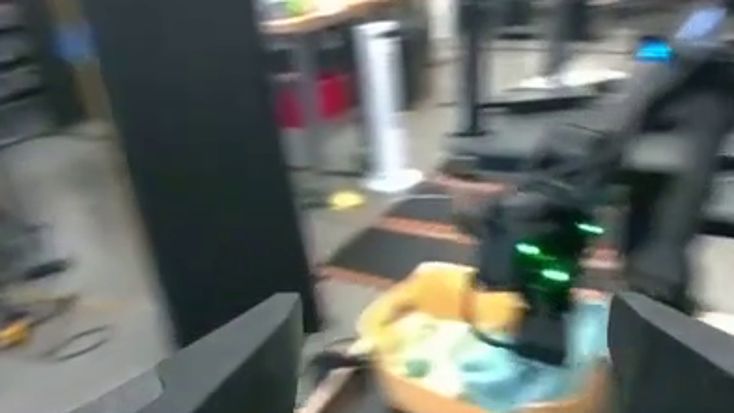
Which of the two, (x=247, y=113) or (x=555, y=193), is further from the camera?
(x=247, y=113)

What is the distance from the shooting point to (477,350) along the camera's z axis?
2.355 ft

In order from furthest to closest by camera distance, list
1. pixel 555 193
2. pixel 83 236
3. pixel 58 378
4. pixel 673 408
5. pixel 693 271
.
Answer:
pixel 83 236 → pixel 58 378 → pixel 693 271 → pixel 555 193 → pixel 673 408

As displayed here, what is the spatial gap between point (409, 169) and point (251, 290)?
77.94 inches

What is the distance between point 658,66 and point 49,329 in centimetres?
265.1

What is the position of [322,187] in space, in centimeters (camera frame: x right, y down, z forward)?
(-26.5, -11.3, 369.3)

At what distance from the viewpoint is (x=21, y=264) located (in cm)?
307.5

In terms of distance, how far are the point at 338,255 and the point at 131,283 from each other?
0.986 metres

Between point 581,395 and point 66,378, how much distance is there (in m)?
2.166

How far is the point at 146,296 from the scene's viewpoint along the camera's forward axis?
9.188 feet

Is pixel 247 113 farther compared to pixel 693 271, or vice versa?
pixel 247 113

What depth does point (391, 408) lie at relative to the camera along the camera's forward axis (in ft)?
2.582

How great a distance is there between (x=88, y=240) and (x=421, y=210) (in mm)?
1818

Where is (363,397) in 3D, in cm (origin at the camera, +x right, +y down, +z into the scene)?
(-0.4, 25.6, 81.2)

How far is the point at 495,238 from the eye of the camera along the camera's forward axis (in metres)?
0.570

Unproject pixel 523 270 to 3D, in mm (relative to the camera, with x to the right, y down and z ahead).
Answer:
(156, 63, 592)

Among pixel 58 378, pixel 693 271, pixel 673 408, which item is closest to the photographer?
pixel 673 408

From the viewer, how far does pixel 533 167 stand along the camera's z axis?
609mm

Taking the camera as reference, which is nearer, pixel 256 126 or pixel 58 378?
pixel 256 126

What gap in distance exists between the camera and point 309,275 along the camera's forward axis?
2.176 metres

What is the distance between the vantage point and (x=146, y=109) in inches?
66.37

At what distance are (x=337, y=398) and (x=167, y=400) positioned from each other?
77.1 centimetres

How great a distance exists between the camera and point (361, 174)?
381.8cm
